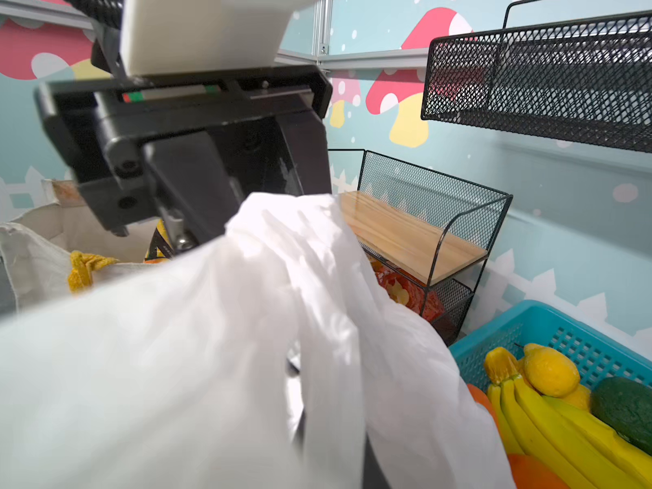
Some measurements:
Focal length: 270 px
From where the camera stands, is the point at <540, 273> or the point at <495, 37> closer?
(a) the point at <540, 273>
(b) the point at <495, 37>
b
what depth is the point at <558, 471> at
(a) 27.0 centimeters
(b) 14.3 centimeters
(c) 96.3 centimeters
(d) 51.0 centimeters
a
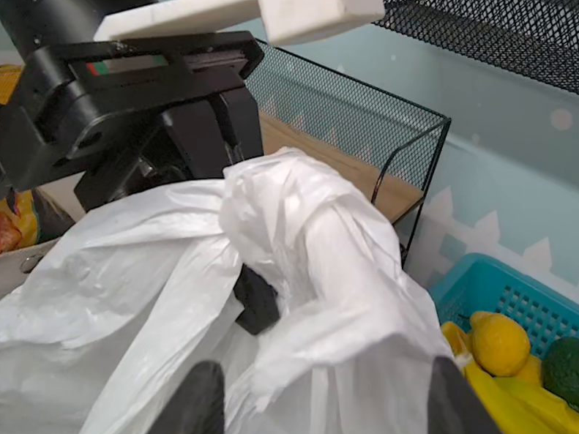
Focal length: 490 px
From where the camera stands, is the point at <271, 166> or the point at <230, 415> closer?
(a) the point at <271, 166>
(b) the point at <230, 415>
b
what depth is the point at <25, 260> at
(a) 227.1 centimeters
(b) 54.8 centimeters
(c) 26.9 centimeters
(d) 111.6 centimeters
c
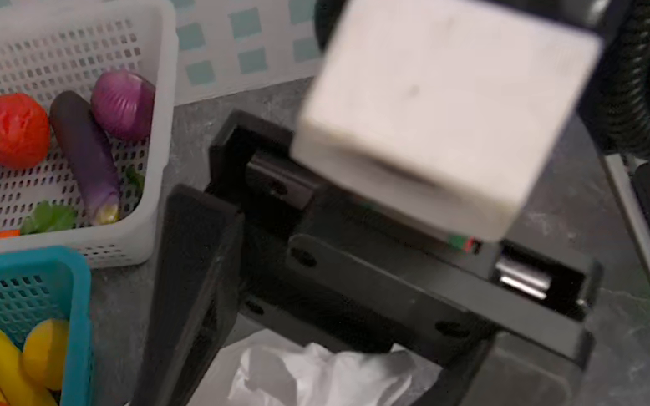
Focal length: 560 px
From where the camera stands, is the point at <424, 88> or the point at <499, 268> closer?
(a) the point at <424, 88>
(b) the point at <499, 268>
a
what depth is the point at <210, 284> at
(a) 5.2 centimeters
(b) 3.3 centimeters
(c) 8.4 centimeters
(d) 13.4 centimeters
d
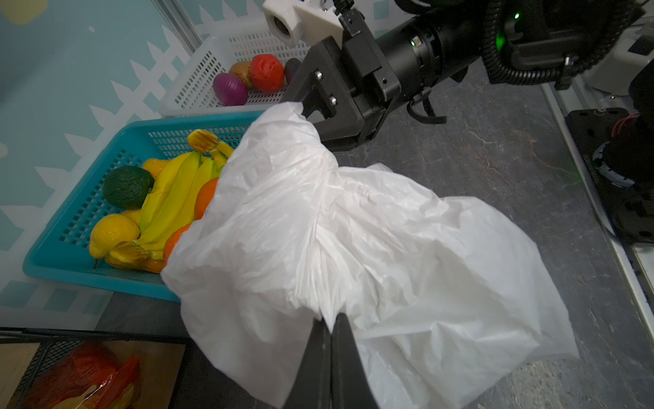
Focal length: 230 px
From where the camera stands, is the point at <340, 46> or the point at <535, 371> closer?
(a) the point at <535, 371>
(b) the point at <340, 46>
b
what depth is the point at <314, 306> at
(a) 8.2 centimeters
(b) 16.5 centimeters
a
